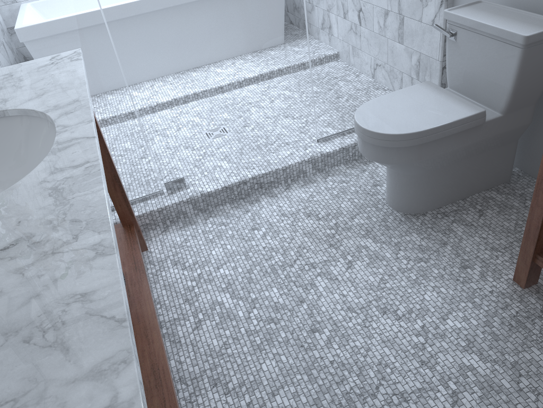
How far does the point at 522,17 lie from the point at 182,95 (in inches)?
128

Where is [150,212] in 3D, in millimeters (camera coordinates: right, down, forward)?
(-560, 41, 2183)

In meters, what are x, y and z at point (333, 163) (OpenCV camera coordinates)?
(0.32, -0.21, 2.42)

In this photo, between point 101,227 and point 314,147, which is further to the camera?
point 314,147

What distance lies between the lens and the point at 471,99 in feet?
6.50

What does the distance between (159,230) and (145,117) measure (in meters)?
2.52

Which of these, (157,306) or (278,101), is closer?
(157,306)

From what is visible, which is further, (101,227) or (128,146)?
(128,146)

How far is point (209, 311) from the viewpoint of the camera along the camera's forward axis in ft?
5.85

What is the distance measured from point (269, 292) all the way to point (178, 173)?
2.36 meters

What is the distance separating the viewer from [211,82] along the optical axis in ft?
15.1

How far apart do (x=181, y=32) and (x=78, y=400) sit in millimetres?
4645

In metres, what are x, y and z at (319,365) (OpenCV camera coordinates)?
(0.16, 0.53, 1.53)

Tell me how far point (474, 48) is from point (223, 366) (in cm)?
154

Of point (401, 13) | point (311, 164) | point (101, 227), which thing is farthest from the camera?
point (401, 13)

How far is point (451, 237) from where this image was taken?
192 cm

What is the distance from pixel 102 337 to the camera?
62cm

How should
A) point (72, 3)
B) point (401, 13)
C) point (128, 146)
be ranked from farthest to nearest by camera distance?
point (72, 3) → point (401, 13) → point (128, 146)

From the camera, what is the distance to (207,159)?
13.1 ft

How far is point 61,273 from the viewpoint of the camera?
28.8 inches

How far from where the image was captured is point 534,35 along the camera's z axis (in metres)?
1.62

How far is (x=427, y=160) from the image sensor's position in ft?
6.03

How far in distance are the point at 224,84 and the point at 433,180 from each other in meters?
3.01
